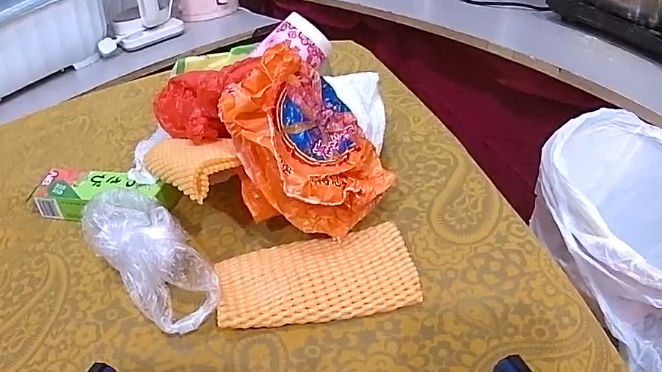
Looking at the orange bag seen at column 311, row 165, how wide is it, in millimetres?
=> Probably around 128 millimetres.
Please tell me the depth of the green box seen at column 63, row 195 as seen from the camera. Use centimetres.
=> About 37.6 centimetres.
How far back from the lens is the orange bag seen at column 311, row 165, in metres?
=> It's 0.294 metres away.
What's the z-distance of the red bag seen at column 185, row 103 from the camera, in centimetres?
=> The camera is 36.8 centimetres from the red bag seen at column 185, row 103.
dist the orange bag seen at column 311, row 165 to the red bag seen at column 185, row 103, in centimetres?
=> Looks like 14.6 centimetres.
